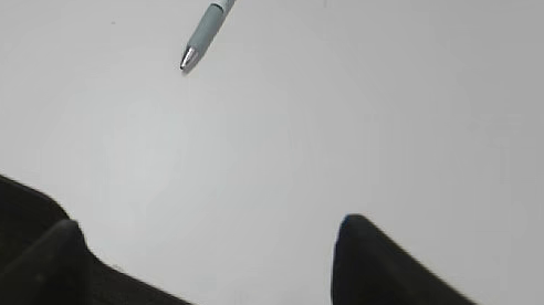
| horizontal and vertical end effector correction for the blue-grip pen at (225,0) | right 1.4 centimetres / up 0.8 centimetres |
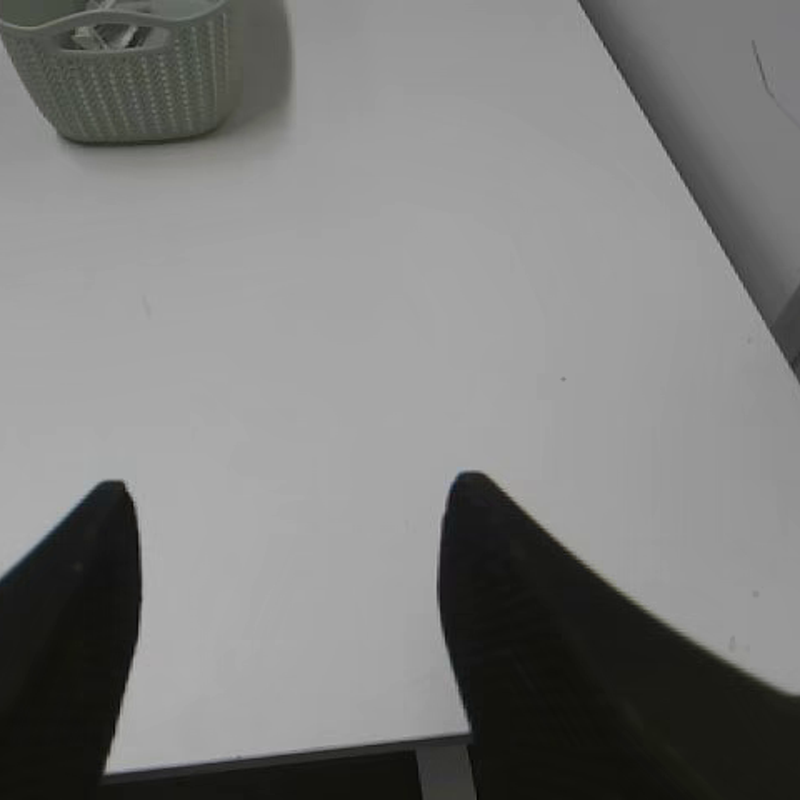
| horizontal and vertical end effector correction for the basket at (117,69) | left 9.3 centimetres / up 3.5 centimetres |
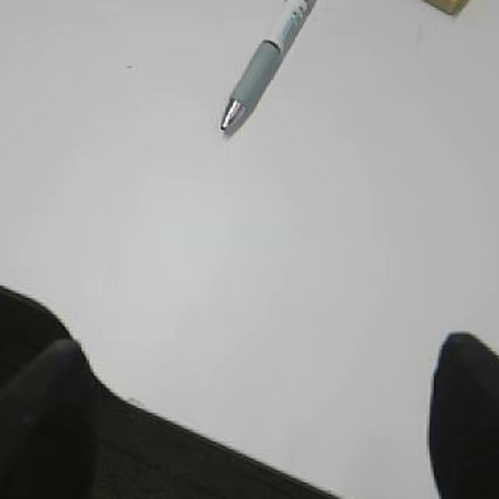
| horizontal and vertical end effector correction for the blue-grip pen at (282,40) | right 1.4 centimetres / up 0.8 centimetres |
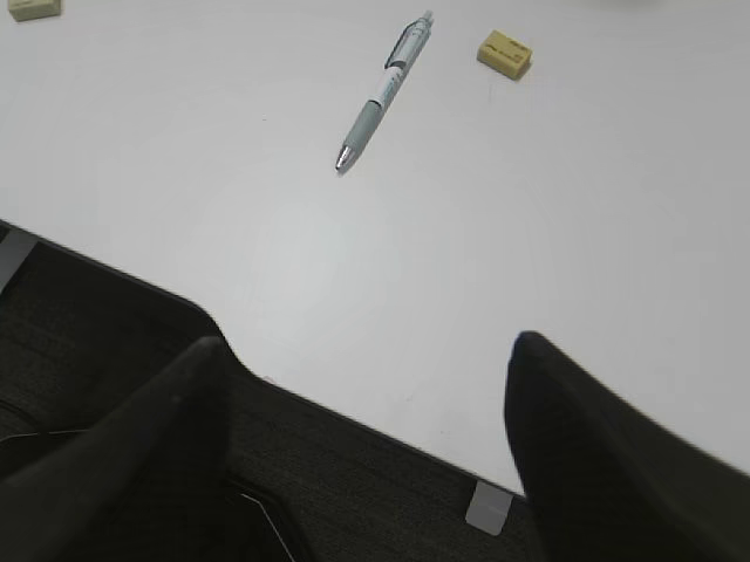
| horizontal and vertical end effector correction for the blue pen at (381,96) | right 1.2 centimetres / up 1.3 centimetres |
